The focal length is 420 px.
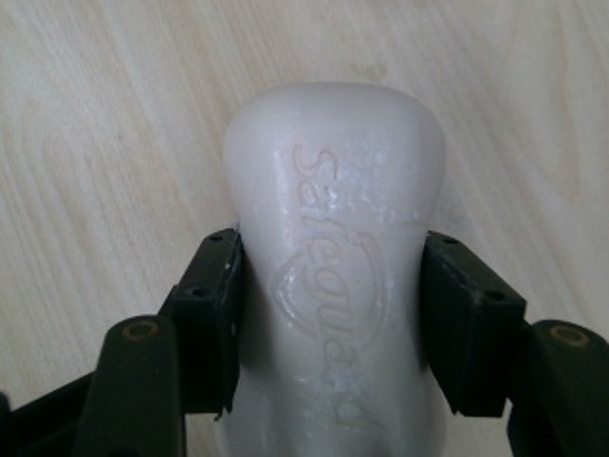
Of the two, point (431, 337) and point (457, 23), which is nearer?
point (431, 337)

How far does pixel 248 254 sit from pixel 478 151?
0.111m

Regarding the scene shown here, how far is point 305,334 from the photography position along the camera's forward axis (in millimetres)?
68

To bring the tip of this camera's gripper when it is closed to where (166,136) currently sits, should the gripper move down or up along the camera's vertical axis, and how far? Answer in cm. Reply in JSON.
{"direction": "up", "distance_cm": 4.0}

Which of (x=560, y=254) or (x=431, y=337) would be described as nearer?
(x=431, y=337)

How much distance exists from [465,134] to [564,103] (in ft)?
0.126

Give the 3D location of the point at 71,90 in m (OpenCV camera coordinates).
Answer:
(-0.083, -0.049, 0.143)

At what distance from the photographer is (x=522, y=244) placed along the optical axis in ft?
0.506

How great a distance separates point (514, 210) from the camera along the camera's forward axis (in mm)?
154

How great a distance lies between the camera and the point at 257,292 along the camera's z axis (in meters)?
0.073

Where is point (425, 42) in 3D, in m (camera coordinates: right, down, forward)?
(0.043, -0.067, 0.151)

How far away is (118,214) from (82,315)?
0.039 m

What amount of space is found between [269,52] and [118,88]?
0.181 feet

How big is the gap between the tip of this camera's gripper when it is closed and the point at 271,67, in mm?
75

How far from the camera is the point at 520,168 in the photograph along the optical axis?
0.504ft

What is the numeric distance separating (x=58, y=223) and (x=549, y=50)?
18.9 cm

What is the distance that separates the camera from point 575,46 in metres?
0.154

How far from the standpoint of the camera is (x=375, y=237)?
69 mm

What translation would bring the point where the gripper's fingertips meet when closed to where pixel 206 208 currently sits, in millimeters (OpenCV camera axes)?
(-39, -14, 35)

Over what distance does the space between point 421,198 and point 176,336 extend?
0.046 meters

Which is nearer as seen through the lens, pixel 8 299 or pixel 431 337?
pixel 431 337

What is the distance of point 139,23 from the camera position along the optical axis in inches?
5.69

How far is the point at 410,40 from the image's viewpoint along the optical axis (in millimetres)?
150

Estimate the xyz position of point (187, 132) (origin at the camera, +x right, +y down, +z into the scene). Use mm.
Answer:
(-42, -34, 147)

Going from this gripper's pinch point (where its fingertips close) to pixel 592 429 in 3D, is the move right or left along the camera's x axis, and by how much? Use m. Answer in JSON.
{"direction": "right", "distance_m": 0.029}
